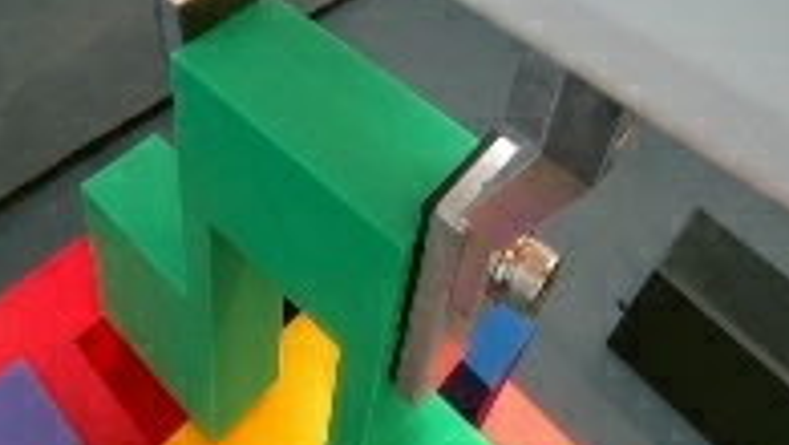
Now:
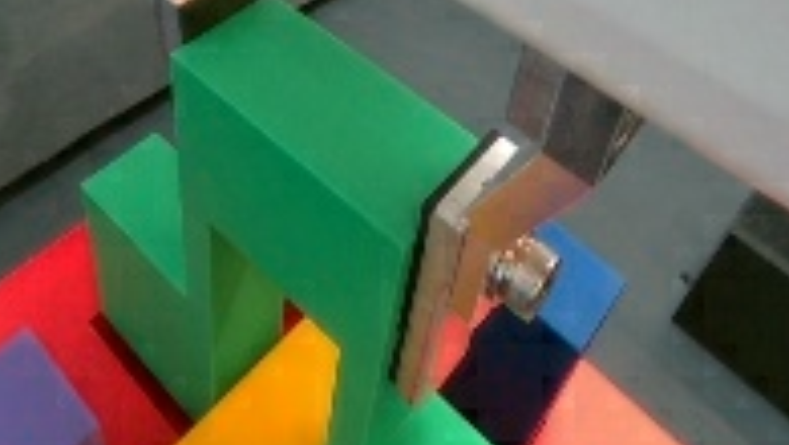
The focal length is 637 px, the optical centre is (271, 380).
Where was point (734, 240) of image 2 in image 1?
[657, 276]
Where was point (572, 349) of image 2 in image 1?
[487, 386]
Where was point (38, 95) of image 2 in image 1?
[28, 116]
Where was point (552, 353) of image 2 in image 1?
[471, 388]
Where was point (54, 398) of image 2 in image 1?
[45, 421]
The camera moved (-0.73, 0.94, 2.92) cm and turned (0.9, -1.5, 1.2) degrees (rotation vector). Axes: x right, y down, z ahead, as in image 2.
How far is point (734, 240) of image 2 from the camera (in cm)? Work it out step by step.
Same point in image 1: (657, 276)
Lens distortion: small, but non-square pixels can throw off triangulation
Estimated depth ≈ 29.6 cm
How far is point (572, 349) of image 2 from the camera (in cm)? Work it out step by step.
Same point in image 1: (487, 386)
Lens distortion: small
Corrected for the turn = (487, 386) rotated by (-0.9, 1.5, -1.2) degrees = (506, 391)
Shift in x = 506 - 572 = -66 px
Pixels from centre = 506 - 271 = 235 px
Depth = (focal length * move right - pixels from centre * move ahead) / shift = (637 * (-0.73) - 235 * 2.92) / (-66) = (-465.01 - 686.2) / (-66) = -1151.21 / (-66) = 17.4 cm
